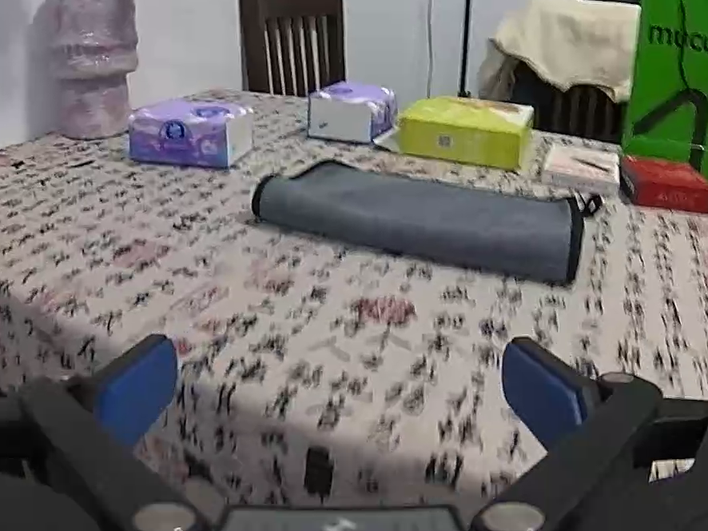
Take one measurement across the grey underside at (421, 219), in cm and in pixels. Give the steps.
Real span ≈ 27.5 cm
Edges: (260, 195), (569, 242)
Apparent span = sqrt((569 - 260)^2 + (242 - 195)^2) = 313 px
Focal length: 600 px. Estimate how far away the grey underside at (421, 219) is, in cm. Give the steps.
Depth = focal length * real span / apparent span = 600 * 27.5 / 313 = 52.7 cm
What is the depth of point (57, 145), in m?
0.807
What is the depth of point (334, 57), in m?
1.589
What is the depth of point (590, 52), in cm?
153.5
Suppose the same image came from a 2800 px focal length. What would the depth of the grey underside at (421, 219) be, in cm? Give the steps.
Depth = focal length * real span / apparent span = 2800 * 27.5 / 313 = 246.0 cm
